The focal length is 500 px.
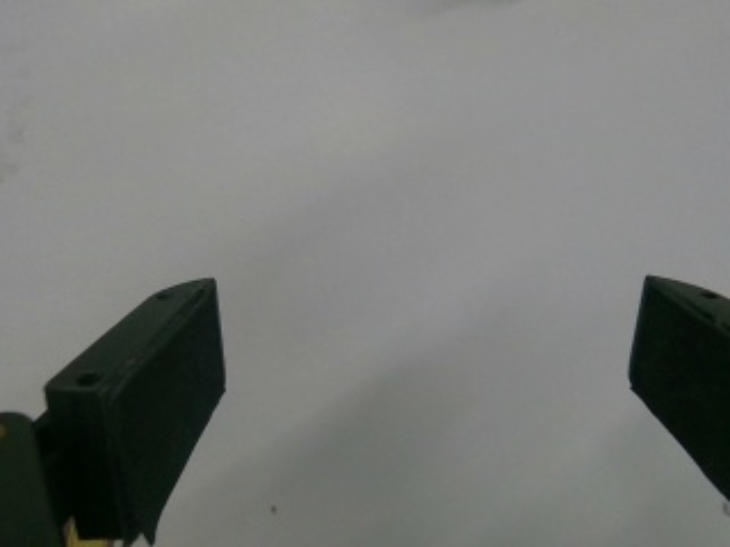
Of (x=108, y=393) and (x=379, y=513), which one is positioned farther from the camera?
(x=379, y=513)

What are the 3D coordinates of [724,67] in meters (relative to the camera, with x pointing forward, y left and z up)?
(0.208, -0.155, 0.089)

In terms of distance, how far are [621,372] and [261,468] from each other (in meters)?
0.107

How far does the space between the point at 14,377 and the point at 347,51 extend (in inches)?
7.40

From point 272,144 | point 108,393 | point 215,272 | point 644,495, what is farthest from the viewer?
point 272,144

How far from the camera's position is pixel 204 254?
17.8 centimetres

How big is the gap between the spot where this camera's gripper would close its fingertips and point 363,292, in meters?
0.053

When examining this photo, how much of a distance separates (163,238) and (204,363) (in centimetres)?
10.9

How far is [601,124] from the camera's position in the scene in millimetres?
196

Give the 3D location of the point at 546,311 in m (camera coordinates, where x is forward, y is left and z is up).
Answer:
(0.156, -0.058, -0.012)

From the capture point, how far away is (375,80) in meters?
0.221

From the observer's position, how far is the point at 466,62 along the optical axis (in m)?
0.223

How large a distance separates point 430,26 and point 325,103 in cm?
7.1

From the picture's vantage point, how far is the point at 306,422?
0.471ft

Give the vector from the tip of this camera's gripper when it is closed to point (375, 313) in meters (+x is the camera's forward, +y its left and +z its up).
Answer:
(0.047, 0.008, -0.005)

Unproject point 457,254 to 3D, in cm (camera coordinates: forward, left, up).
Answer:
(17.0, -3.2, 0.7)

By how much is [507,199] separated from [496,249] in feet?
0.075

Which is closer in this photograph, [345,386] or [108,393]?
[108,393]

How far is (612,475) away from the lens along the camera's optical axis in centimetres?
13.0

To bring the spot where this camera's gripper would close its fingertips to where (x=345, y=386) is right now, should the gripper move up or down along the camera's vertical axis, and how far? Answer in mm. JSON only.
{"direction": "down", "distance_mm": 26}

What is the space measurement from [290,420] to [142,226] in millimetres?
97

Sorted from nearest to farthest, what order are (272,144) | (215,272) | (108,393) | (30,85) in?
(108,393) → (215,272) → (272,144) → (30,85)

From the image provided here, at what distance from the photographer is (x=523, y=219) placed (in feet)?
0.575

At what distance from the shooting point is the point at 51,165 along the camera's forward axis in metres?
0.208

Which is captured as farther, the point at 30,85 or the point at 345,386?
the point at 30,85

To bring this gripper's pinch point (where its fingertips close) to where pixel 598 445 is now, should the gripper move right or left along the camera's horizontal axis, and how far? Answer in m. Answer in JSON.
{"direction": "right", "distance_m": 0.052}

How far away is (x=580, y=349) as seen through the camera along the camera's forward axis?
0.487 feet
